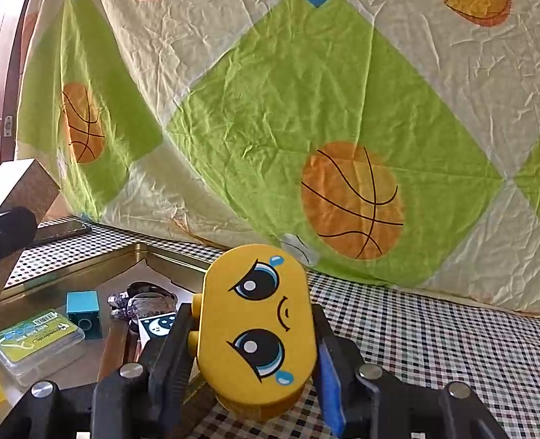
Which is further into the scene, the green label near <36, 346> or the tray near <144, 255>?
The tray
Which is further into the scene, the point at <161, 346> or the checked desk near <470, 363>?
The checked desk near <470, 363>
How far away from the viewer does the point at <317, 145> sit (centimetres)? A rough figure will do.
41 cm
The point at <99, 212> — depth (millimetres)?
518 mm
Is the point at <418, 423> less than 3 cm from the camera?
No
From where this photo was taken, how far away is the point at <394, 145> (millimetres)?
388 mm
